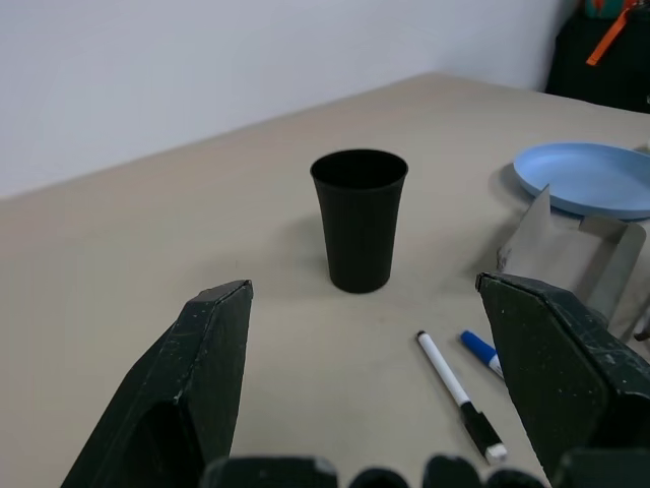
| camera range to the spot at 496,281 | 0.098 m |
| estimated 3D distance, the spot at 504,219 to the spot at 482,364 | 0.207 m |
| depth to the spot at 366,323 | 0.330 m |
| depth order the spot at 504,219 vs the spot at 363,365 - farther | The spot at 504,219 |
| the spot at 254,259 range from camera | 0.401 m |
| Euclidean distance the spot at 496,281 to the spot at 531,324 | 0.019 m |
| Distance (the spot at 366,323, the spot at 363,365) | 0.041 m |
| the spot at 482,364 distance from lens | 0.293 m |
